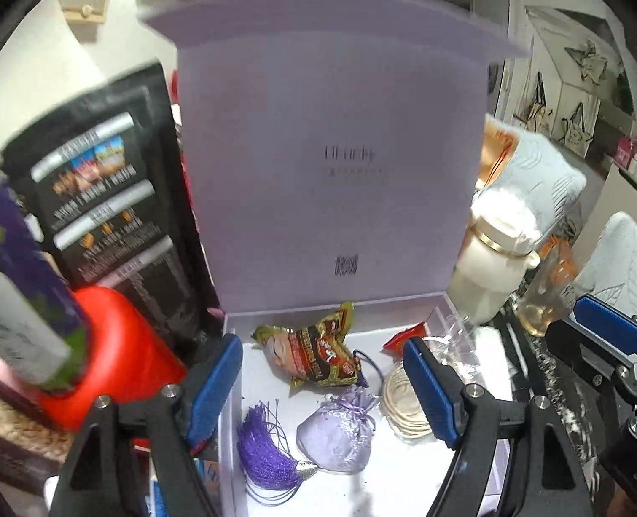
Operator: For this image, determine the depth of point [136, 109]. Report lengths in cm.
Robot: 12.0
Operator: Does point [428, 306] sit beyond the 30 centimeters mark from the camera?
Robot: No
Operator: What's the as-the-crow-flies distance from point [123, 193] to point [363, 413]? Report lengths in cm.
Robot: 23.8
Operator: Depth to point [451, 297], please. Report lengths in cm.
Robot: 25.1
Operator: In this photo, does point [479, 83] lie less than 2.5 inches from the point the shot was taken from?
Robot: No
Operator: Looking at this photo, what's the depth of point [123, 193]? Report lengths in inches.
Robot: 5.3
